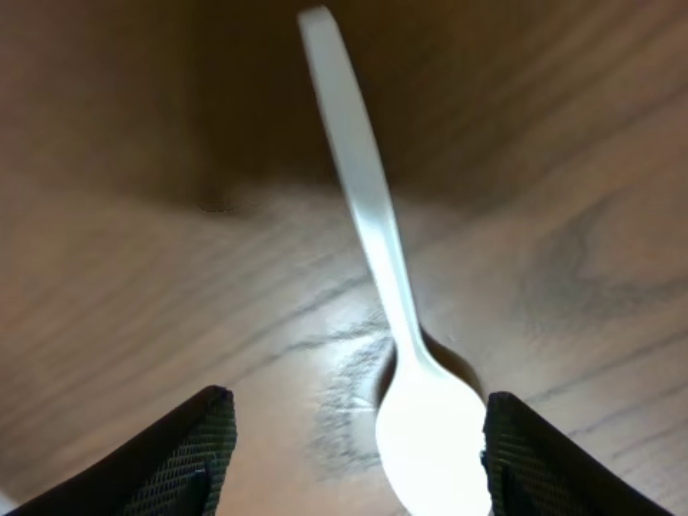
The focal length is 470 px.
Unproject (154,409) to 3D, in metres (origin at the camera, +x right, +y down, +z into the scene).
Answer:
(-0.065, 0.052, 0.160)

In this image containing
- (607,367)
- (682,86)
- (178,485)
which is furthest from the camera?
(607,367)

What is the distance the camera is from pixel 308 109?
5.00 inches

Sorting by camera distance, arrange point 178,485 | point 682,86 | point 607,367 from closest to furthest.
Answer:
point 178,485, point 682,86, point 607,367

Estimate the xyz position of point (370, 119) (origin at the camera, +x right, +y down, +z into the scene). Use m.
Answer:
(0.007, -0.038, 0.128)

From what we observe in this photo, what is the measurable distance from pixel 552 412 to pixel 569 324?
0.110 ft

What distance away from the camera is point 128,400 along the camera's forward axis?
159mm

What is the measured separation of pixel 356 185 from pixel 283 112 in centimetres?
2.8

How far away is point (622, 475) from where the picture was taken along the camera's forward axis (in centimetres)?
16.6

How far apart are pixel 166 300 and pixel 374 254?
66 mm

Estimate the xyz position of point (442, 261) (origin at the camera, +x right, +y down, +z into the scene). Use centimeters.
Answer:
(3.0, 0.1, 14.1)

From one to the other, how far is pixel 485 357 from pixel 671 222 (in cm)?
6.9

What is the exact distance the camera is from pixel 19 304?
148 millimetres

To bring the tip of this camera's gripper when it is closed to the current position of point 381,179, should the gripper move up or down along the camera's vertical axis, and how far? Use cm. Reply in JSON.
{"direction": "up", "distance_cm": 5.7}

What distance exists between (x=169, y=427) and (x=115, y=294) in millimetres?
84

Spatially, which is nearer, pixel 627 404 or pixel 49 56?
pixel 49 56

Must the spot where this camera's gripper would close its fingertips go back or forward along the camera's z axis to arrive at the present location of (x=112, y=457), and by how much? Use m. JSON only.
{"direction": "back", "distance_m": 0.029}

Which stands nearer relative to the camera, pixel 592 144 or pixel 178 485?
pixel 178 485

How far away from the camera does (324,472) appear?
168 mm

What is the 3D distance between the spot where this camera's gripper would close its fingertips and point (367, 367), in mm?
59

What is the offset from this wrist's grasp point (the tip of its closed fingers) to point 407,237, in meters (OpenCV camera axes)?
(0.017, -0.041, 0.043)

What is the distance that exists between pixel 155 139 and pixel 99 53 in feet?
0.083

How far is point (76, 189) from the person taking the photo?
13.5 centimetres

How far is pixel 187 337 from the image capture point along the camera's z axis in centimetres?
15.1

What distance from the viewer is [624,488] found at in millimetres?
61

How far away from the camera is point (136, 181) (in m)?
0.134
